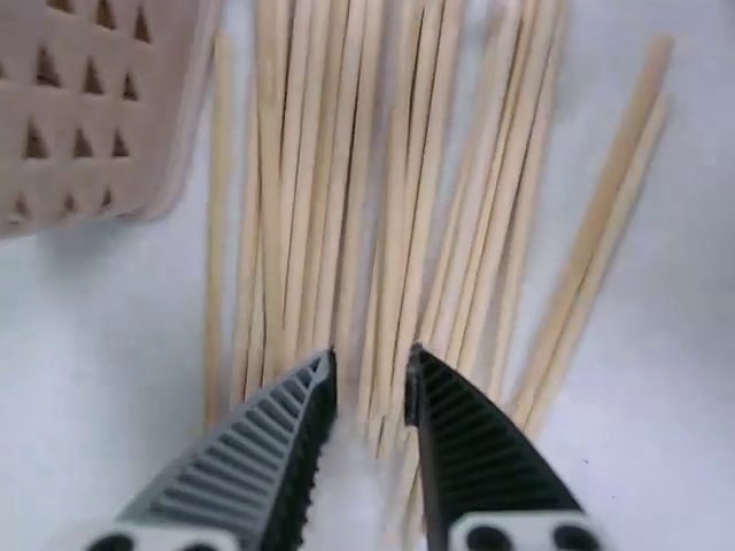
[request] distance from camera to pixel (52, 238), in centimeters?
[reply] 19.1 centimeters
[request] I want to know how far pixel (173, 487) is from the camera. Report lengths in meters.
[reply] 0.089 meters
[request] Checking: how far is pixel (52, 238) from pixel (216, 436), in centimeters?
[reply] 13.1 centimeters
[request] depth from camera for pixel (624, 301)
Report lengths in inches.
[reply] 6.6 inches
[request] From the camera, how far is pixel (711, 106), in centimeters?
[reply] 15.2 centimeters
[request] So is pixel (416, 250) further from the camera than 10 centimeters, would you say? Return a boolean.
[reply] true
